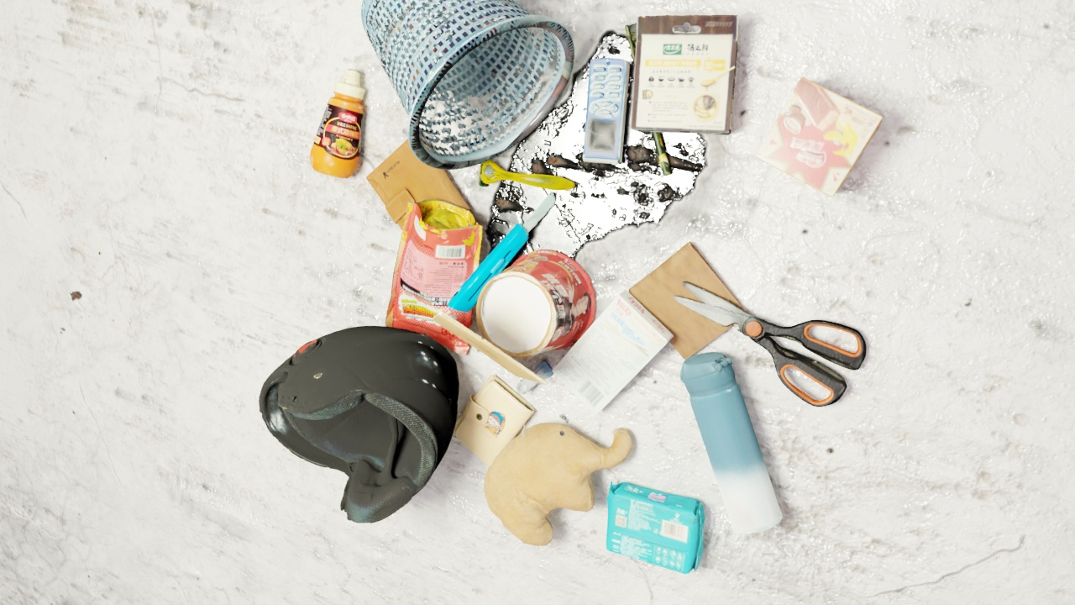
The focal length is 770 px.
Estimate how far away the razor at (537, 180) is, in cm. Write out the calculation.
Opposite edges: (479, 177), (575, 183)
Real size across the view ≈ 12.5 cm
Apparent size = sqrt((575 - 479)^2 + (183 - 177)^2) = 96 px
Distance = focal length * real size / apparent size = 770 * 12.5 / 96 = 100.3 cm
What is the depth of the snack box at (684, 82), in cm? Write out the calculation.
Opposite edges: (683, 15), (683, 132)
Real size across the view ≈ 13.3 cm
Apparent size = 132 - 15 = 117 px
Distance = focal length * real size / apparent size = 770 * 13.3 / 117 = 87.5 cm
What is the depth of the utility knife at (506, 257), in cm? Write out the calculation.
Opposite edges: (552, 192), (456, 310)
Real size across the view ≈ 20.0 cm
Apparent size = sqrt((552 - 456)^2 + (310 - 192)^2) = 152 px
Distance = focal length * real size / apparent size = 770 * 20.0 / 152 = 101.3 cm
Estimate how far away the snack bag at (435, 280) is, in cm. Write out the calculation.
Opposite edges: (450, 202), (427, 336)
Real size across the view ≈ 18.6 cm
Apparent size = sqrt((450 - 427)^2 + (336 - 202)^2) = 136 px
Distance = focal length * real size / apparent size = 770 * 18.6 / 136 = 105.3 cm
